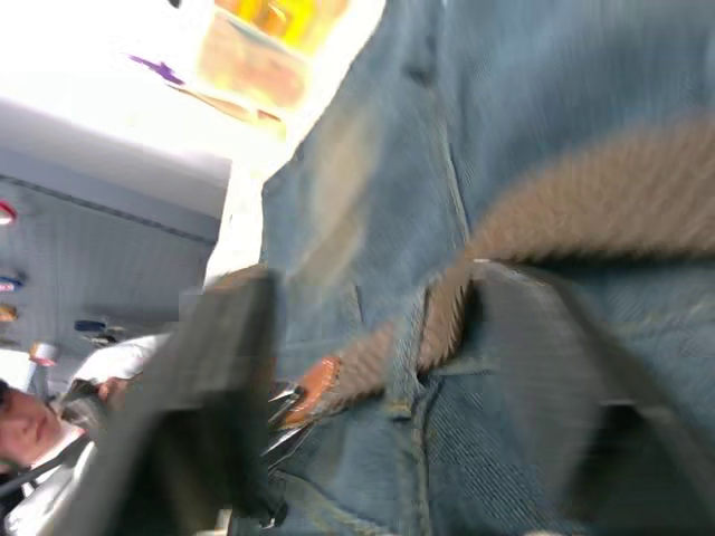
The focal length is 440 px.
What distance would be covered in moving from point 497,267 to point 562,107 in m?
0.077

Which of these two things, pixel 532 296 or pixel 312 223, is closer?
pixel 532 296

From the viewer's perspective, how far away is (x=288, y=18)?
0.474m

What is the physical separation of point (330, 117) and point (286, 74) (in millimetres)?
105

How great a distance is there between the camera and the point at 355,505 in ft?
0.516

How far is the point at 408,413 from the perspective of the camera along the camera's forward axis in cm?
14.0

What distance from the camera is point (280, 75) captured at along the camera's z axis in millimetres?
453

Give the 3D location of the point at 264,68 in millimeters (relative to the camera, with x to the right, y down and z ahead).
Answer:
(-93, -199, 443)

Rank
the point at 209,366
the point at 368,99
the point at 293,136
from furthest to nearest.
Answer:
the point at 293,136, the point at 368,99, the point at 209,366

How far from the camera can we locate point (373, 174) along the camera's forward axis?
0.284m

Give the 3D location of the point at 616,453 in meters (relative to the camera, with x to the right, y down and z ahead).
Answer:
(0.037, 0.027, 0.061)

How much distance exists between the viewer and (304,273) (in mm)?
338

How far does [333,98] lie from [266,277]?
1.157 feet

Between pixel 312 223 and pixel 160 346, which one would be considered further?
pixel 312 223

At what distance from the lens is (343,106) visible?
37.1cm

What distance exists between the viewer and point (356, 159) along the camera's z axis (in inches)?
12.38

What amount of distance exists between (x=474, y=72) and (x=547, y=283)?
0.154 metres

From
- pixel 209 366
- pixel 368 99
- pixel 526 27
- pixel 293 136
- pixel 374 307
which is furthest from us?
pixel 293 136

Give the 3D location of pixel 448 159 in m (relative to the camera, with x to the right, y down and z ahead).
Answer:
(0.044, -0.050, 0.207)

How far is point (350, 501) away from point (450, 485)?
58 millimetres

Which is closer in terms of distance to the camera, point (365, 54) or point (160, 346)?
point (160, 346)

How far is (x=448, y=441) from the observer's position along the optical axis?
123 mm

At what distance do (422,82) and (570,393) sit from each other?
0.225 metres
